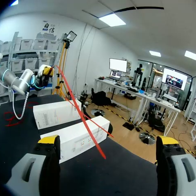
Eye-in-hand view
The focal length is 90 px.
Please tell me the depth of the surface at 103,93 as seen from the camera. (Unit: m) about 1.978 m
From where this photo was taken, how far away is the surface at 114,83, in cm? about 213.0 cm
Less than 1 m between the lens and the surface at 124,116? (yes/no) no
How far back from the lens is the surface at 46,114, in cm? about 36.9 cm
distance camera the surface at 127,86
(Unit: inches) about 73.1 in
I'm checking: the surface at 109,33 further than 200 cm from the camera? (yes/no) yes
